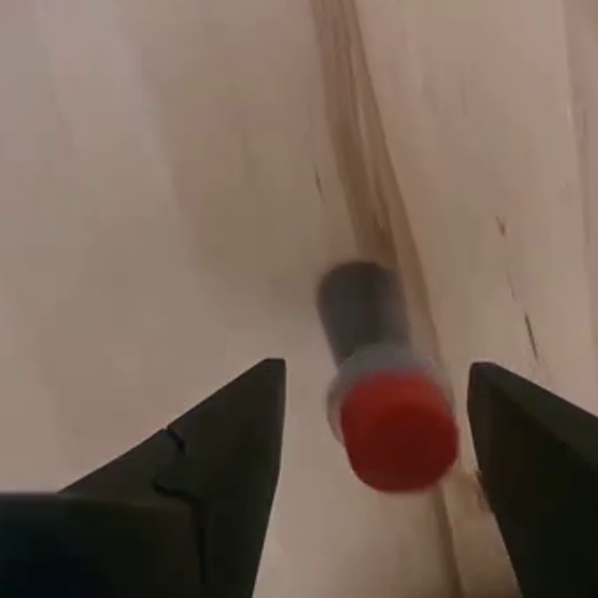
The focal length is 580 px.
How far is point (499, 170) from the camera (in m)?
0.134
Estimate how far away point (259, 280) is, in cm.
13.9
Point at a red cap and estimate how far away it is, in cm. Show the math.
Location: (397, 414)
Edges: (398, 374), (398, 490)
Size in the image = 490 − 374 = 116 px
True size ≈ 1.7 cm
Distance = focal length × true size / size in the image = 580 × 1.7 / 116 = 8.5 cm
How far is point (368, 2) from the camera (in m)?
0.123
